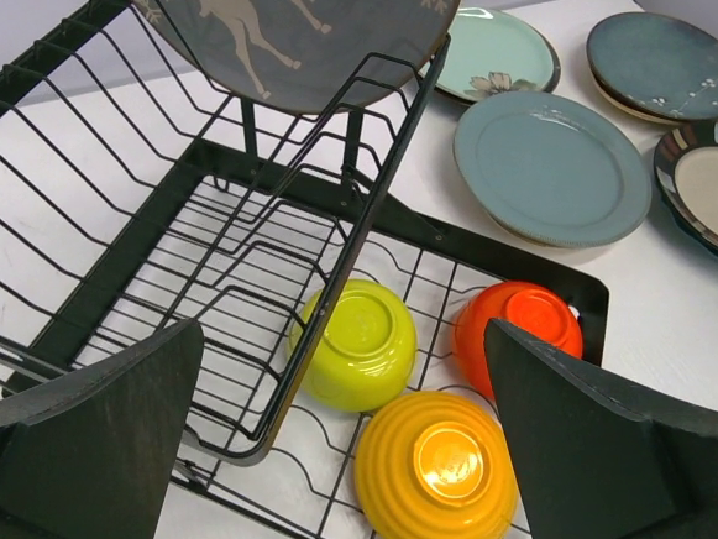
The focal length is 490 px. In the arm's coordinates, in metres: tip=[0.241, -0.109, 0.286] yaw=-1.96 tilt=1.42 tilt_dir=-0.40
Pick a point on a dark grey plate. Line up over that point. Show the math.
Dark grey plate: at (282, 37)
Spot straight below the gripper: (327, 470)
Gap right in the picture ≈ -0.034 m
Gap up in the picture ≈ 0.205 m
Picture right, in the arm's axes = (cos(yaw), sin(yaw)) = (cos(-1.96), sin(-1.96)) = (-0.379, -0.925)
Picture up, in the arm's axes = (-sin(yaw), cos(yaw)) = (0.925, -0.379)
Move = gap right × picture right + gap up × picture up = -0.034 × (-0.379, -0.925) + 0.205 × (0.925, -0.379) = (0.203, -0.046) m
Target = tip + move = (0.241, -0.109) + (0.203, -0.046) = (0.444, -0.155) m
Distance to move = √(0.203² + (-0.046)²) = 0.208 m
Lined up already (within 0.02 m)? 0.208 ≥ 0.02, so no
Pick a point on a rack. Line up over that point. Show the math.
Rack: at (150, 204)
Spot straight below the gripper: (327, 470)
Gap right in the picture ≈ -0.164 m
Gap up in the picture ≈ 0.214 m
Picture right, in the arm's axes = (cos(yaw), sin(yaw)) = (cos(-1.96), sin(-1.96)) = (-0.379, -0.925)
Picture up, in the arm's axes = (-sin(yaw), cos(yaw)) = (0.925, -0.379)
Move = gap right × picture right + gap up × picture up = -0.164 × (-0.379, -0.925) + 0.214 × (0.925, -0.379) = (0.260, 0.071) m
Target = tip + move = (0.241, -0.109) + (0.260, 0.071) = (0.501, -0.038) m
Distance to move = √(0.260² + 0.071²) = 0.270 m
Lined up already (within 0.02 m)? 0.270 ≥ 0.02, so no
